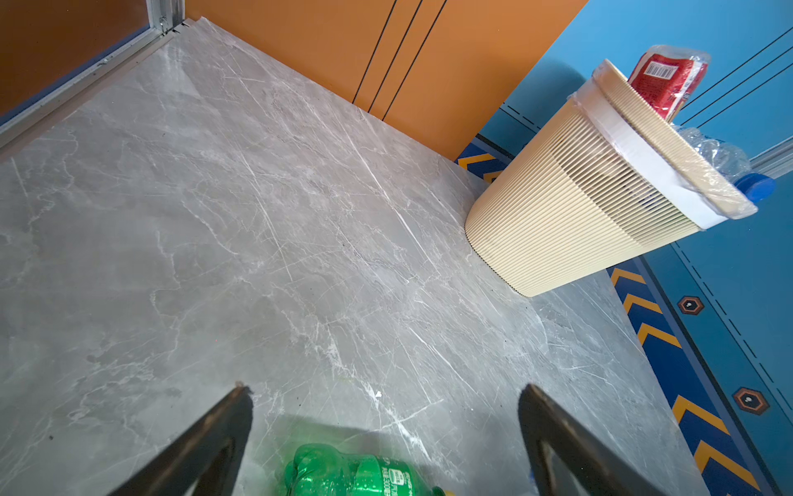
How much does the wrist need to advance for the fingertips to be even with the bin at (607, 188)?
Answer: 291 mm
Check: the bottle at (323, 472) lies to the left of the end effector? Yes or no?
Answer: yes
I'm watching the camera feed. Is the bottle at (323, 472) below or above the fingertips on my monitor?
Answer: below
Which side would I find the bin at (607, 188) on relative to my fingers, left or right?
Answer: right
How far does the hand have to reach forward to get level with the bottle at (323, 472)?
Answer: 56 mm
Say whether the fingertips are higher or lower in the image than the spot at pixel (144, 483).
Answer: higher
